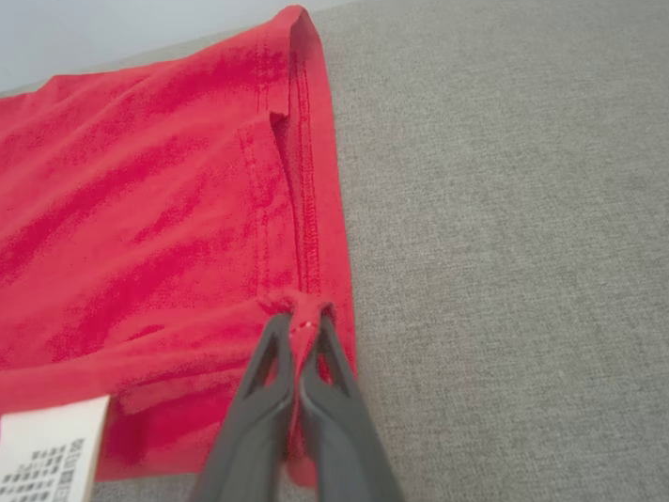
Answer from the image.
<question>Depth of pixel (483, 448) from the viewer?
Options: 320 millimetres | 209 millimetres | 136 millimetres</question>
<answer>136 millimetres</answer>
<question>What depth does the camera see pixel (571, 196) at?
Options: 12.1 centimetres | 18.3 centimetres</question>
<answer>18.3 centimetres</answer>
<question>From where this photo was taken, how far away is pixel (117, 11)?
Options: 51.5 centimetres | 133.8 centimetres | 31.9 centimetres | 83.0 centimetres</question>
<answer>51.5 centimetres</answer>
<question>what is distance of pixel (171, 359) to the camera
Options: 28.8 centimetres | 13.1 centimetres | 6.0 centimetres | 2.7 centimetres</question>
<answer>13.1 centimetres</answer>
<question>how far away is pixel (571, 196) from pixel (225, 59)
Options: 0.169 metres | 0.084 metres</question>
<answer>0.169 metres</answer>
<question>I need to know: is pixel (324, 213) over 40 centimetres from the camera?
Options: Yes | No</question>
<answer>No</answer>
